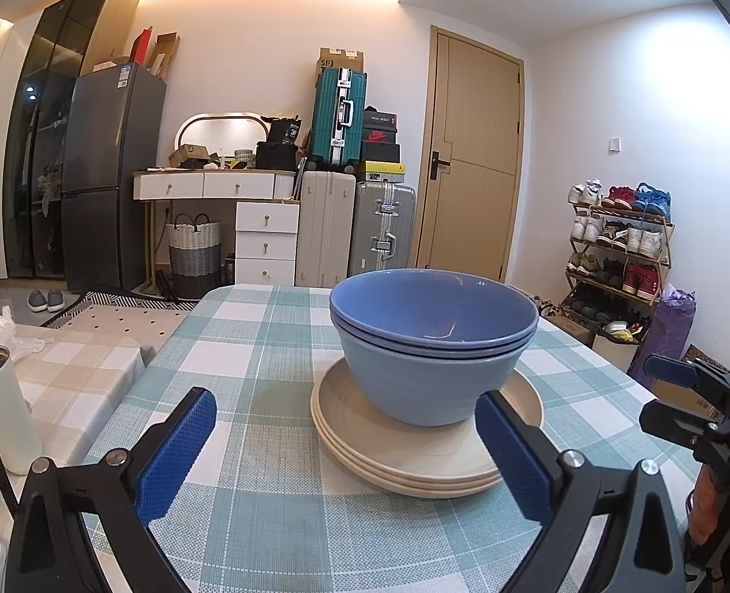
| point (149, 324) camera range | 155.1 cm |
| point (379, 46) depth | 221.0 cm |
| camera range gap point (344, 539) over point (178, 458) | 11.0 cm |
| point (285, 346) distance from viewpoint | 46.8 cm |
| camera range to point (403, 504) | 22.2 cm |
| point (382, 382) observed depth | 25.2 cm |
